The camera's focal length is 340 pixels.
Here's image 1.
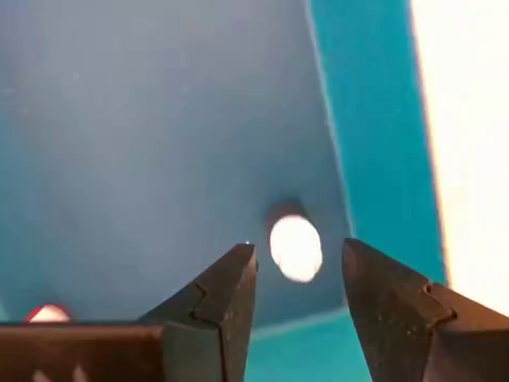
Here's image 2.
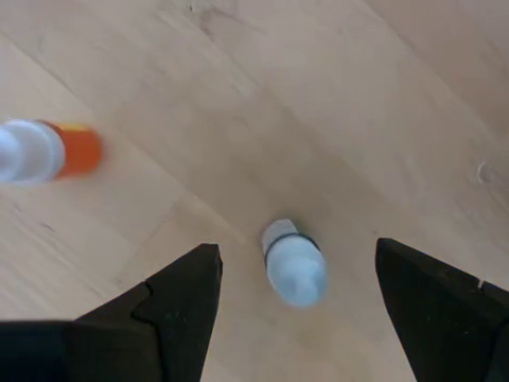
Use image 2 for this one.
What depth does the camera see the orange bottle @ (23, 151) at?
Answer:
Depth: 8.9 centimetres.
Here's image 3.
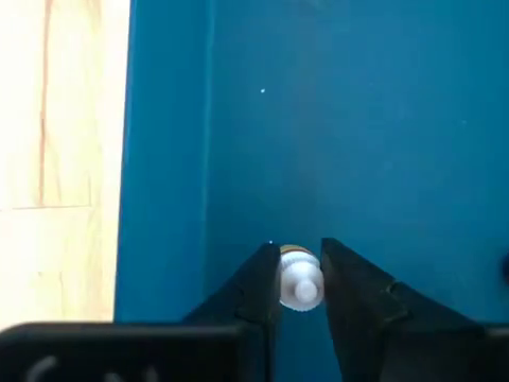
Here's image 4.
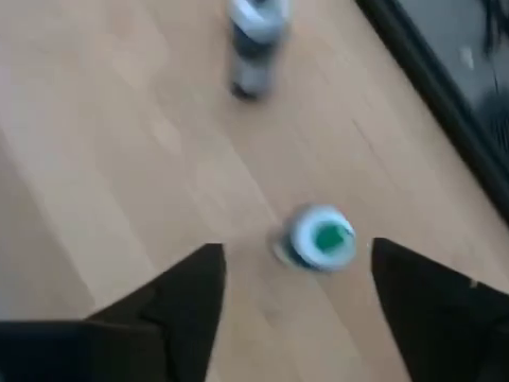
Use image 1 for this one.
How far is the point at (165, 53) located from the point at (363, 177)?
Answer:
Roughly 9.8 centimetres.
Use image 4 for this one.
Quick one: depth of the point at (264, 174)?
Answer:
I'd say 26.1 centimetres.
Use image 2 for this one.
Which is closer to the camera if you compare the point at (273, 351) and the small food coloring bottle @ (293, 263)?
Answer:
The small food coloring bottle @ (293, 263) is nearer.
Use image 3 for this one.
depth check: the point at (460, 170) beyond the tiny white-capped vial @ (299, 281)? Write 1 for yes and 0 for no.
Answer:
1
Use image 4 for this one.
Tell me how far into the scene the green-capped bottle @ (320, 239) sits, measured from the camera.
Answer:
Estimated at 16.3 centimetres.
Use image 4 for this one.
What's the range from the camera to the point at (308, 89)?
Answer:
It's roughly 27.7 centimetres from the lens.
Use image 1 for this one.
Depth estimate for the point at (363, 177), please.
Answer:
About 15.0 centimetres from the camera.
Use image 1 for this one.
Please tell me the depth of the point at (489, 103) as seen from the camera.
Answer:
Roughly 14.3 centimetres from the viewpoint.
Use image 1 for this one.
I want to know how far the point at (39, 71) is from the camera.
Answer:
13.8 centimetres or so.
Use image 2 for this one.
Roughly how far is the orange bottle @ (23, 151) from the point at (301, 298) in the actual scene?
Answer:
Around 8.1 centimetres.
